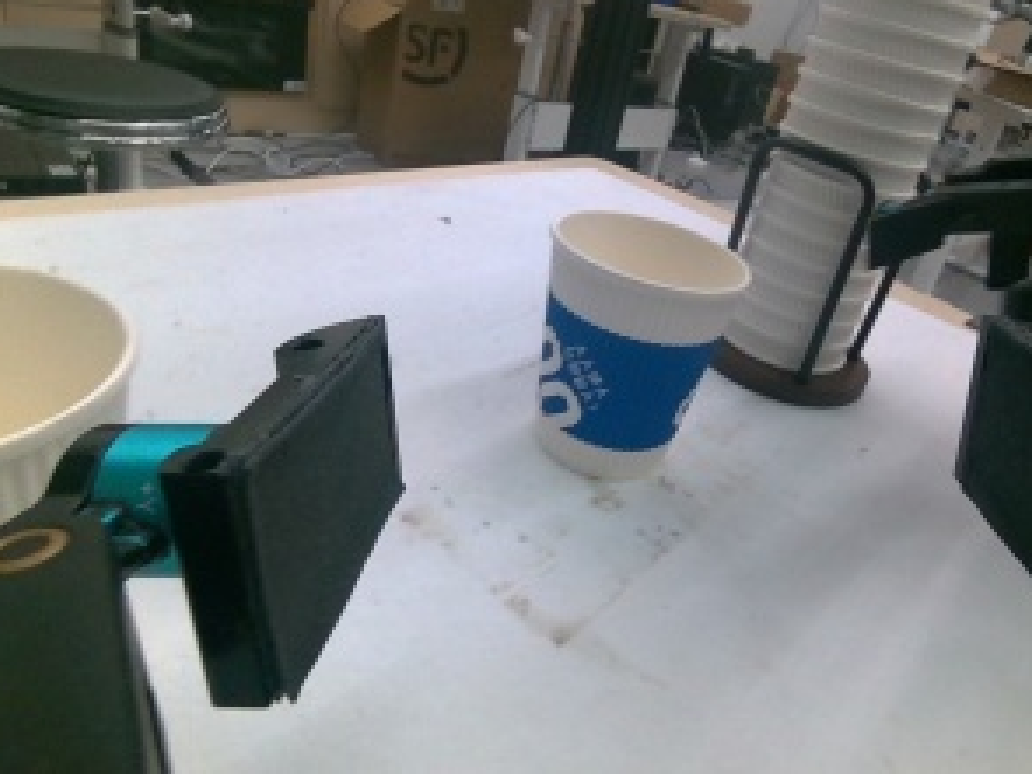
Measure the cup at pixel (624, 299) for me, longest side.

0.4ft

Camera-to-cup at pixel (624, 299) range?

0.9ft

distance camera the cardboard box at pixel (439, 64)

8.5ft

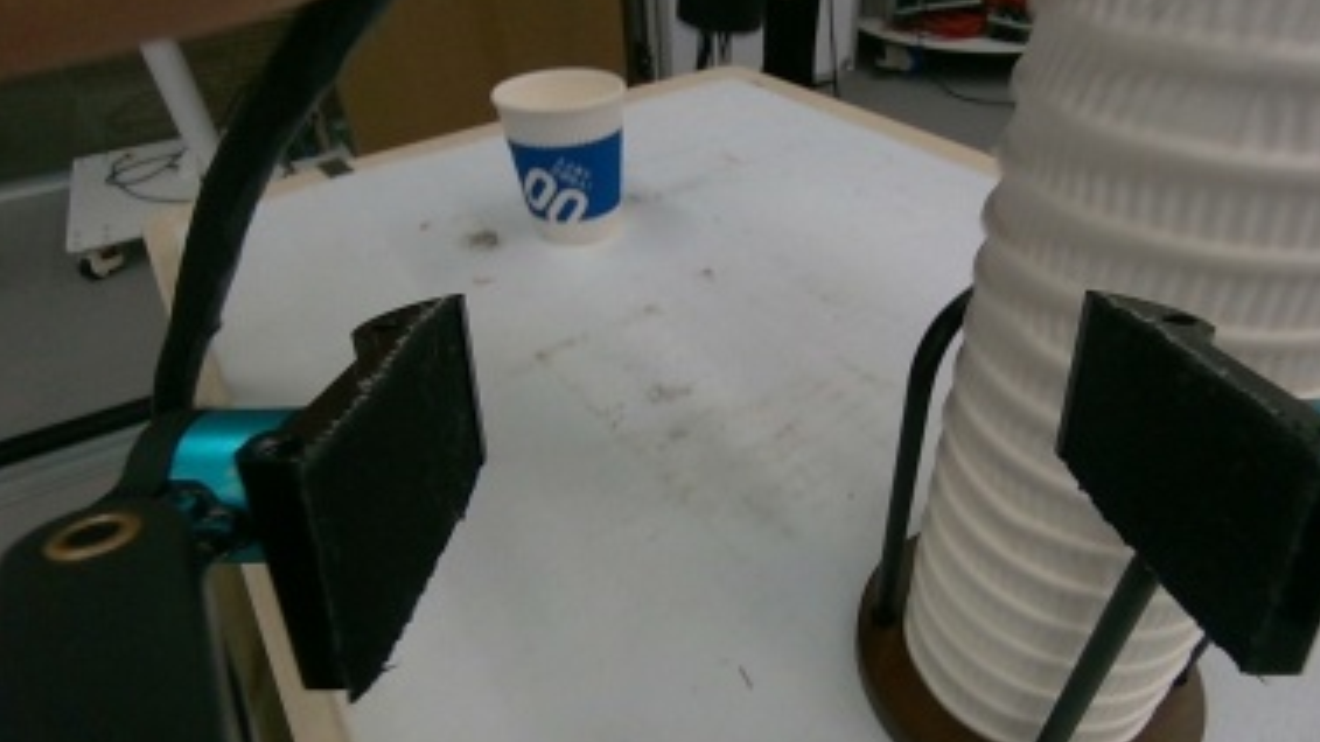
Camera-to-cup range?

1.5ft

